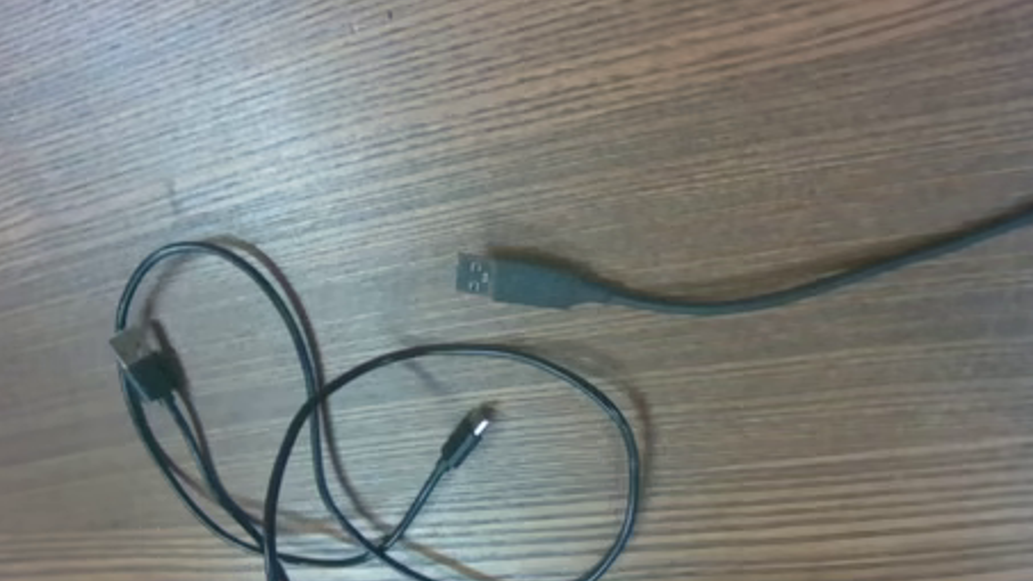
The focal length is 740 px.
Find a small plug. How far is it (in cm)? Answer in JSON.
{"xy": [147, 356], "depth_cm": 28.3}
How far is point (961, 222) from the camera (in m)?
0.202
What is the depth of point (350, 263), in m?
0.253
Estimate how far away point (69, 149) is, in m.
0.263
